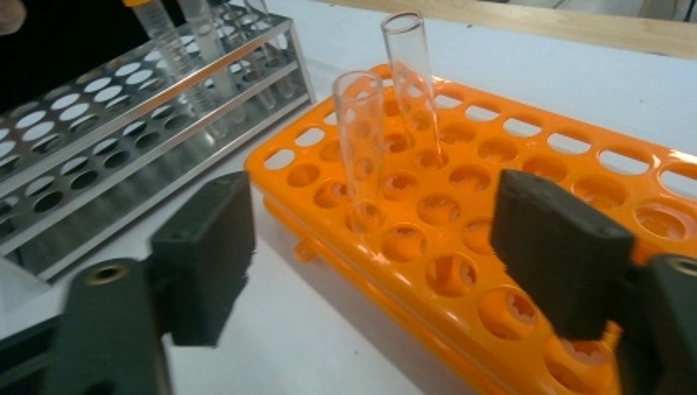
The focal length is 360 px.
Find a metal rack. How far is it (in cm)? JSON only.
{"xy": [142, 139], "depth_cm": 25.0}
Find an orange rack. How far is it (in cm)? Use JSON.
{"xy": [421, 264], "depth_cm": 13.6}
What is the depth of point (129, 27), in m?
0.552
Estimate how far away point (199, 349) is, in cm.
18.3
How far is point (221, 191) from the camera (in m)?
0.087
